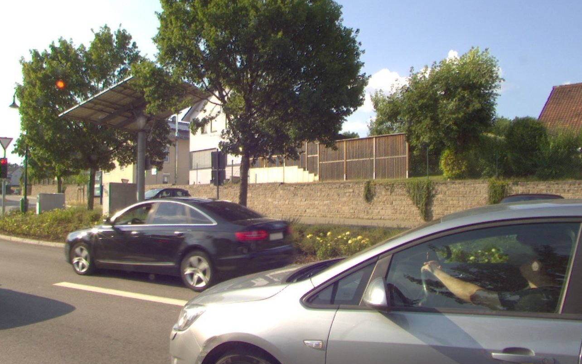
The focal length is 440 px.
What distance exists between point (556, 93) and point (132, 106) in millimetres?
38009

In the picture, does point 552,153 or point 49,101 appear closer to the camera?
point 49,101

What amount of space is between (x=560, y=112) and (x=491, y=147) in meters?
19.6

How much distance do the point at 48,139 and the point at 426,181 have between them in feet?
60.1

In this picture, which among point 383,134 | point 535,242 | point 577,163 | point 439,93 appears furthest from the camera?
point 383,134

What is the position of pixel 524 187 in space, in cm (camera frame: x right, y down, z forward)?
(973, 25, 2001)

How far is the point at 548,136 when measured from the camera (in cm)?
2145

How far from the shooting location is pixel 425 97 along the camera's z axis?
2183cm

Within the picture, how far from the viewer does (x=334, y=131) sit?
1182 cm

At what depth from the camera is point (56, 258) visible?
1009 cm

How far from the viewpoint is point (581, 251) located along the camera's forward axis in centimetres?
196

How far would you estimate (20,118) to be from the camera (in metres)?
16.8

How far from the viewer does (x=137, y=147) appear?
62.0 ft

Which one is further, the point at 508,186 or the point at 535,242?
the point at 508,186

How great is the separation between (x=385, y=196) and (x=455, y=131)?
4577 mm

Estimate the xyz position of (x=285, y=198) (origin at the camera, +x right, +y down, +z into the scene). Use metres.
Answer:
(-0.38, 1.02, 28.95)

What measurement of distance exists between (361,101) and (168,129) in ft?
35.7

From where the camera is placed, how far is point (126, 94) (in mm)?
14409

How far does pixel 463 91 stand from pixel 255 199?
14.4 meters

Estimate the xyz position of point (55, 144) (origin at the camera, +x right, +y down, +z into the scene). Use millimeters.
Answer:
(-9278, -1426, 16670)

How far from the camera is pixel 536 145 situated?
21002 millimetres

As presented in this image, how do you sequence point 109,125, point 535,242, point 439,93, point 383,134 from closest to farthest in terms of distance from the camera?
point 535,242 → point 109,125 → point 439,93 → point 383,134

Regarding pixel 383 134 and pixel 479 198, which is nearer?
pixel 479 198
